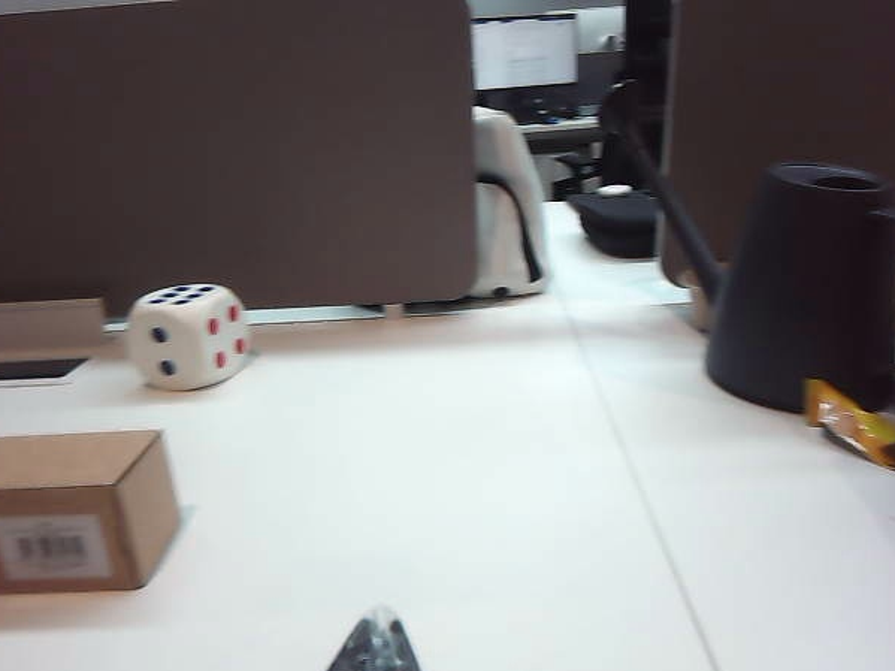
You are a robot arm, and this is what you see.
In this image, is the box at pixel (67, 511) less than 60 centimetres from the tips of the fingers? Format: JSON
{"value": true}
